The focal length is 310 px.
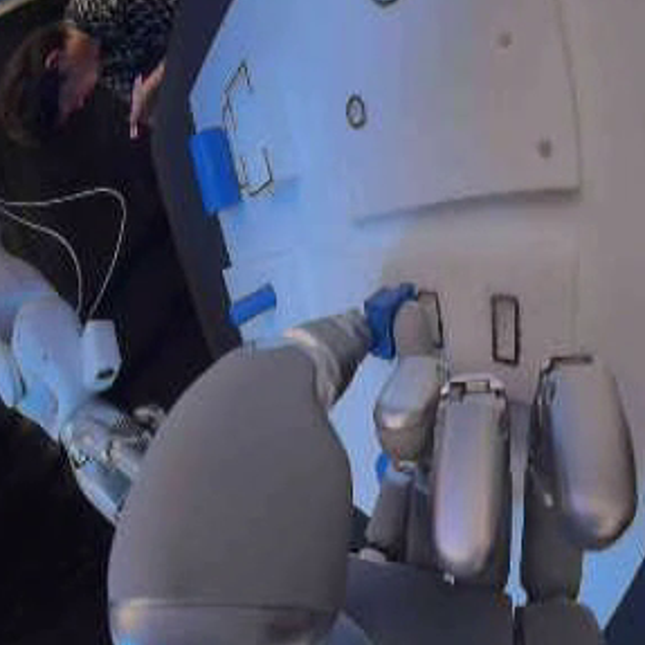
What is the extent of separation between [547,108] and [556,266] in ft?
0.137

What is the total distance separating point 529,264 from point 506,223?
0.048ft

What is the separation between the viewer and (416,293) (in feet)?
0.449

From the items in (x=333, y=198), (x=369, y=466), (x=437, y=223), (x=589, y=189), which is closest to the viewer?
(x=589, y=189)

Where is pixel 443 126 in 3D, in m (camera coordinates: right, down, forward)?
(0.043, -0.060, 0.101)

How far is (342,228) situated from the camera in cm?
17.1

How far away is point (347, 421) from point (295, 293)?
92 millimetres

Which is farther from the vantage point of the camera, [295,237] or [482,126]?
[295,237]

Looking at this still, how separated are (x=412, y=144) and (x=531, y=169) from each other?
48mm

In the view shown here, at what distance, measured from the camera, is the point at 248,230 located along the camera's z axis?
27.8 cm

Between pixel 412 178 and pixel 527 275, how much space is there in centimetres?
5.5

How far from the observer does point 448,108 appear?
3.82 inches

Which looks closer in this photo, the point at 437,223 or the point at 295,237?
the point at 437,223

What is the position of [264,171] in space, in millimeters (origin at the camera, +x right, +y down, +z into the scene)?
(-37, -76, 184)

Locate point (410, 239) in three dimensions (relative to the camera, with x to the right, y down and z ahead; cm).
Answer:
(3.9, -3.1, 13.5)

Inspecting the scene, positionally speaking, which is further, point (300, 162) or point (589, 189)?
point (300, 162)

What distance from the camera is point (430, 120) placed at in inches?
4.11

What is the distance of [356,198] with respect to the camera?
148 millimetres

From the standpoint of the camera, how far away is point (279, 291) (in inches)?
9.88

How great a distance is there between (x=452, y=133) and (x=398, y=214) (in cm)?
4.3

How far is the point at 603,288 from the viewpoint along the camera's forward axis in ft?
0.244

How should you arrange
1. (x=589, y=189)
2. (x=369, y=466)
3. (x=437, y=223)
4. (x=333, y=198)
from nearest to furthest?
(x=589, y=189) → (x=437, y=223) → (x=333, y=198) → (x=369, y=466)

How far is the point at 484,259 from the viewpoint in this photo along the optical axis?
4.18 inches
